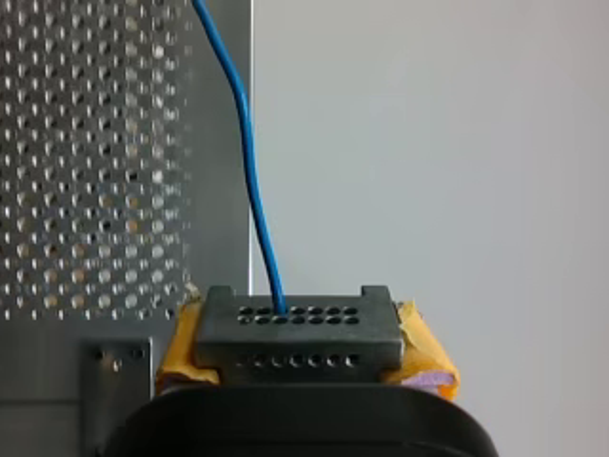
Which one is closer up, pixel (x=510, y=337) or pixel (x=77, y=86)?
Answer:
Pixel (x=77, y=86)
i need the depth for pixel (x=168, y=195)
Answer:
450 millimeters
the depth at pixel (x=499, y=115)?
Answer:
497 millimeters
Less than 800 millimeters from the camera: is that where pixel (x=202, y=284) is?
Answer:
Yes
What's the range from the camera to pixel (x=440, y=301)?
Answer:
499 millimeters
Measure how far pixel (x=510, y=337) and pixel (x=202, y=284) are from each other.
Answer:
274 millimeters
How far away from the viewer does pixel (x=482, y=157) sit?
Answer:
496 millimeters
